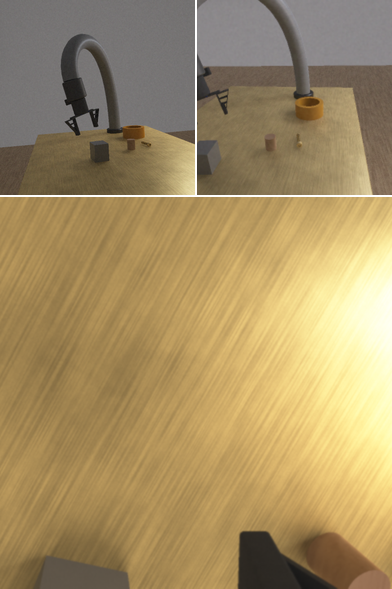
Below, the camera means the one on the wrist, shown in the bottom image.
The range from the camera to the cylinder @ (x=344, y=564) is 21.5 cm.
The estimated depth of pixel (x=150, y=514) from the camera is 20.4 cm.
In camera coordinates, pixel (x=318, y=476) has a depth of 23.1 cm.
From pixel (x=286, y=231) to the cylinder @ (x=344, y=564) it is 19.4 cm.
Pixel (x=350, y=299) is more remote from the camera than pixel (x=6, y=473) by 3.6 cm.
